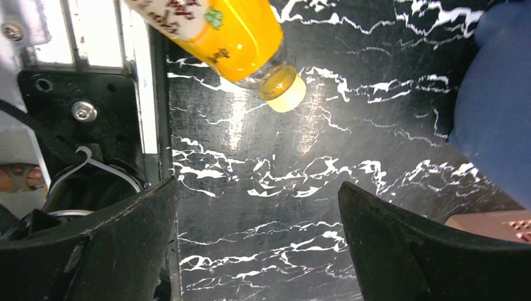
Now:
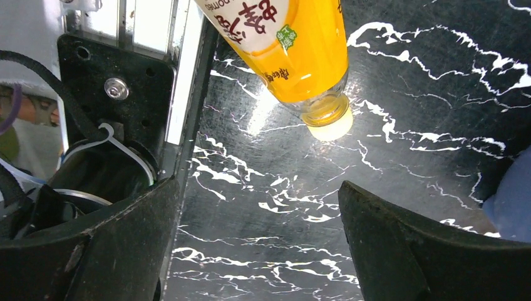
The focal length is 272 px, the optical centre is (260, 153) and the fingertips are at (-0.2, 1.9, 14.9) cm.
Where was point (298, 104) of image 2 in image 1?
[247, 79]
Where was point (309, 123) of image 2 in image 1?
[266, 98]
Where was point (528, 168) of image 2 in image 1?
[471, 94]
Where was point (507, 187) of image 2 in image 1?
[461, 117]
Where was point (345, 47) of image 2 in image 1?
[277, 20]
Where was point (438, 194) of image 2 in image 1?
[406, 140]
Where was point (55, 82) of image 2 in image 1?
[23, 116]
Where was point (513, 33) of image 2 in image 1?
out of view
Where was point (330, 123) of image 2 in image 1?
[283, 93]
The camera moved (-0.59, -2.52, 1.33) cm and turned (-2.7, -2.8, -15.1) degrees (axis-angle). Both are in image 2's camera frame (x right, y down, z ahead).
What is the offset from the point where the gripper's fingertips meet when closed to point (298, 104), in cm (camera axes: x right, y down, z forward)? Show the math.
Match in image 1: (247, 79)
Lens distortion: small
With the camera's turn undone = (247, 79) rotated by (2.7, 2.8, 15.1) degrees = (282, 66)
Parallax in y = 66 − 104 = -38 px
Pixels from centre = 66 − 153 = -87 px
Depth = (focal length × move down − pixels from centre × move ahead) / parallax = (272 × (-2.52) − (-87) × 1.33) / (-38) = (-685.44 − (-115.71)) / (-38) = -569.73 / (-38) = 15.0 cm
Right of the camera = (x − centre x) × depth / focal length = (298 − 260) × 15.0 / 272 = 2.1 cm
Down from the camera = (y − centre y) × depth / focal length = (104 − 153) × 15.0 / 272 = -2.7 cm
From the fingertips = (right, down, depth) − fingertips = (2.1, -2.7, 15.0) − (-0.2, 1.9, 14.9) = (2.3, -4.6, 0.1) cm
Is that point where the fingertips would close? no
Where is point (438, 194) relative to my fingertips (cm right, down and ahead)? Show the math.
Match in image 1: (406, 140)
Lens distortion: small
With the camera's turn undone = (406, 140) rotated by (2.7, 2.8, 15.1) degrees = (423, 168)
Parallax in y = 168 − 194 = -26 px
Pixels from centre = 168 − 153 = 15 px
Depth = (focal length × move down − pixels from centre × move ahead) / parallax = (272 × (-2.52) − 15 × 1.33) / (-26) = (-685.44 − 19.95) / (-26) = -705.39 / (-26) = 27.1 cm
Right of the camera ≈ 17.9 cm
Down from the camera ≈ 4.2 cm
From the fingertips = (right, down, depth) − fingertips = (17.9, 4.2, 27.1) − (-0.2, 1.9, 14.9) = (18.1, 2.3, 12.2) cm
Is that point where the fingertips would close? no
